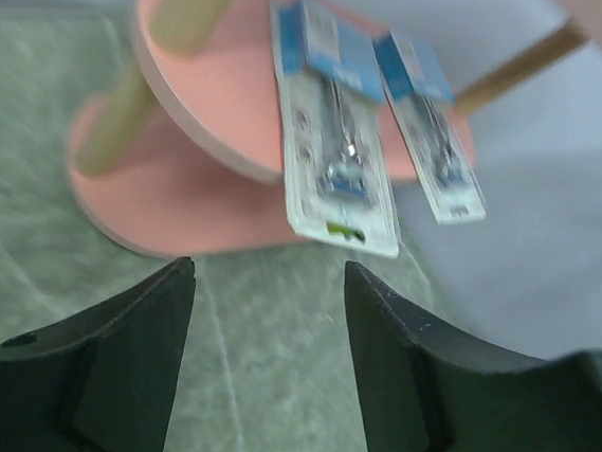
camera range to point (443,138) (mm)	393
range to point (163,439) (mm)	114
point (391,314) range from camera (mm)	94
